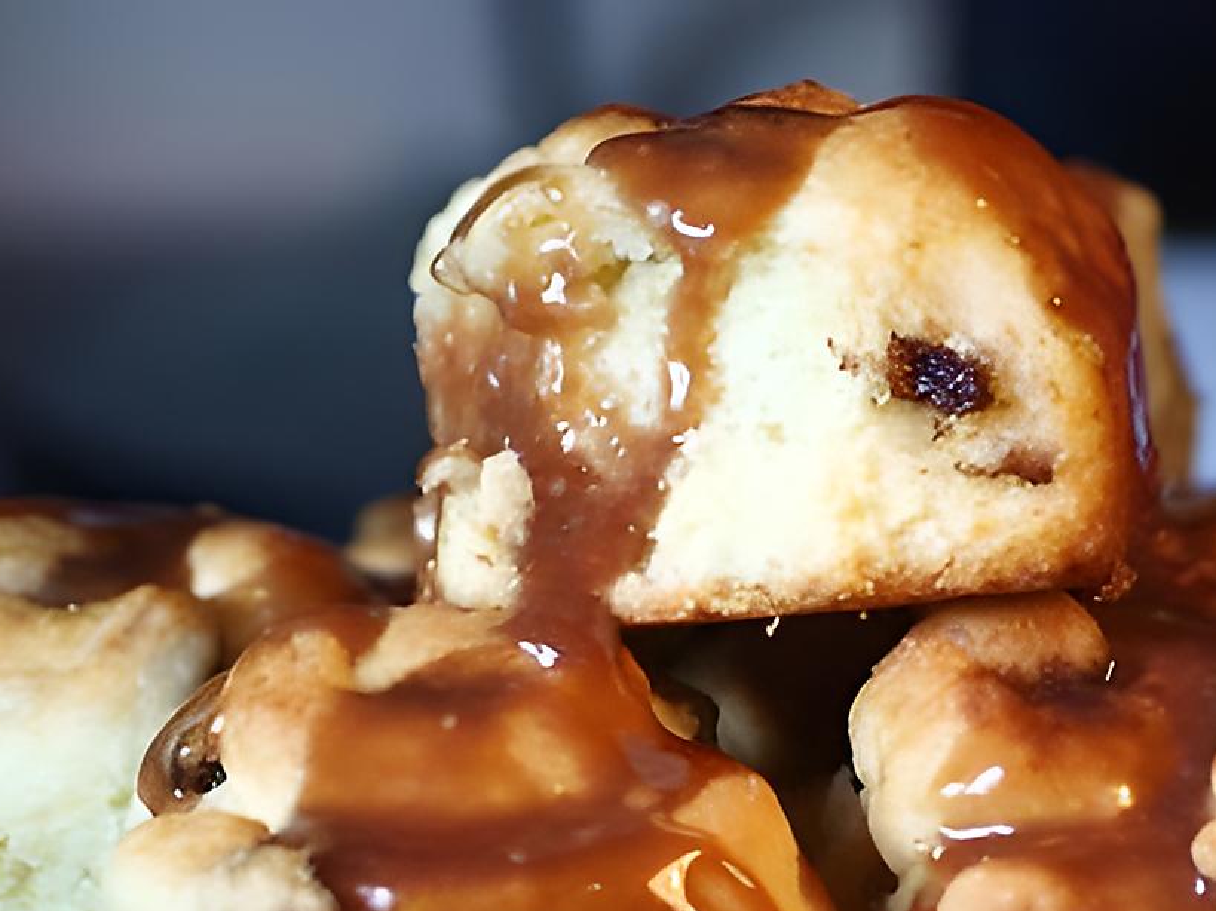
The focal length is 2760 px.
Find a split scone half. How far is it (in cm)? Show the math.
Position in the image: (781, 362)
Endpoints: (419, 362), (1135, 362)
Apparent span = 1135 - 419 = 716 px
Real span ~ 6.0 cm
Distance from the camera = focal length * real span / apparent span = 2760 * 6.0 / 716 = 23.1 cm
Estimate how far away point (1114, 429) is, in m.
0.234
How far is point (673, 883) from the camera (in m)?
0.216
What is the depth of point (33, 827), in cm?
24.5
